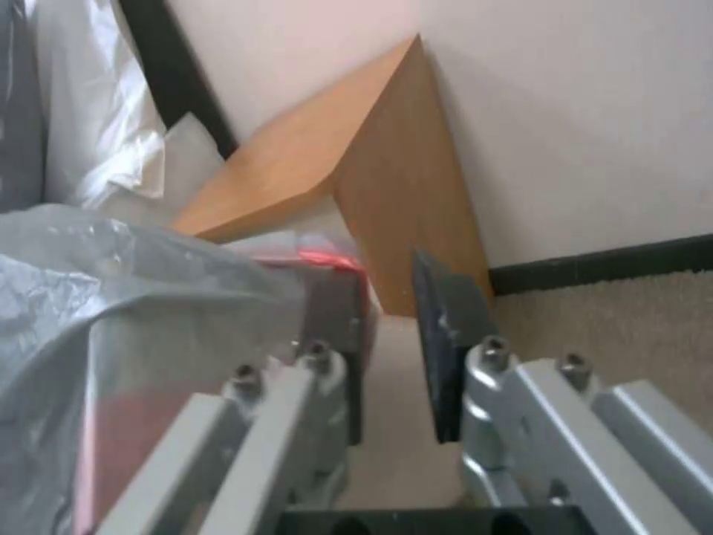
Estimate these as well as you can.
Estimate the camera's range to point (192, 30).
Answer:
About 74.0cm.
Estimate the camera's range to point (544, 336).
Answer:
About 67.1cm.
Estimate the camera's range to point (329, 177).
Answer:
About 37.2cm.
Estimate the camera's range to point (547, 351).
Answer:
About 64.9cm.
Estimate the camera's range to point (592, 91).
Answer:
About 53.2cm.
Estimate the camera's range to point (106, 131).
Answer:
About 67.2cm.
